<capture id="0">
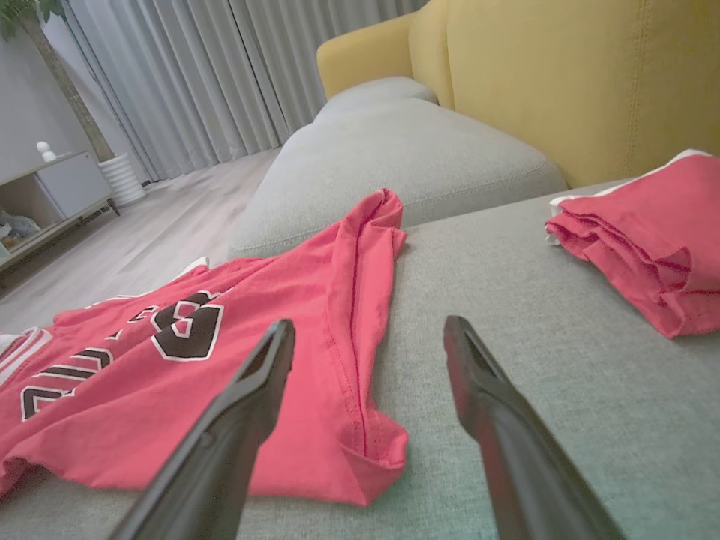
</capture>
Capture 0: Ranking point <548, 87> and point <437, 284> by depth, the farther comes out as point <548, 87>.
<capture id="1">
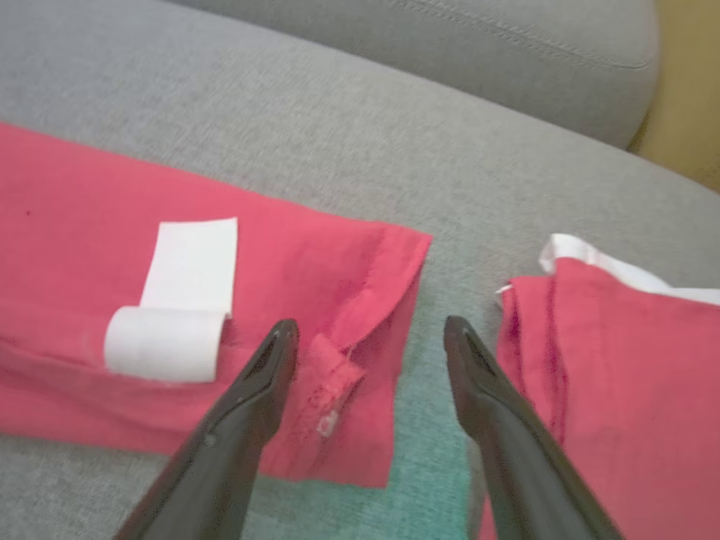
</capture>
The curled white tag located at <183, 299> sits 119 mm from the camera.
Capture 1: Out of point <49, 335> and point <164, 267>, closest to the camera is point <49, 335>.
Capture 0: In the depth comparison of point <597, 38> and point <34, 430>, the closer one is point <34, 430>.
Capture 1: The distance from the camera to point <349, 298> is 119 mm.
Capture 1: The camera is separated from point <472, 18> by 328 mm.
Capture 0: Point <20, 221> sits 2219 mm from the camera.
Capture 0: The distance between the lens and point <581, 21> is 491 mm.
